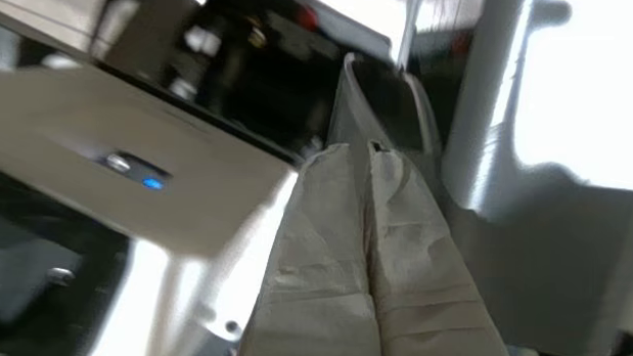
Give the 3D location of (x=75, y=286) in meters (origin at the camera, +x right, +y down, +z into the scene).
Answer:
(-0.077, 0.034, 0.202)

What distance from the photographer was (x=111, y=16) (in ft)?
3.220

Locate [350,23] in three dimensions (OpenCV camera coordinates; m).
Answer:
(0.045, -0.218, 0.935)

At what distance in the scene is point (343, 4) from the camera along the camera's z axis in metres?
0.932

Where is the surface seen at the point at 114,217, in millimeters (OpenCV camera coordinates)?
(-69, 13, 220)

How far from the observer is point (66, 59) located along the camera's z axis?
44.1cm

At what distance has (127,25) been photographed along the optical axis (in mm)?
969

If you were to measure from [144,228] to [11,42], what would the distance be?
0.279 metres

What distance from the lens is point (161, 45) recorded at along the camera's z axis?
97.3 cm

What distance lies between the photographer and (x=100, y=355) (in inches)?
8.86

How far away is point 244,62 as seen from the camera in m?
0.978

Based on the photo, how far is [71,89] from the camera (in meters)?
0.371

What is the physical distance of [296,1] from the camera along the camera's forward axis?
93.5 centimetres
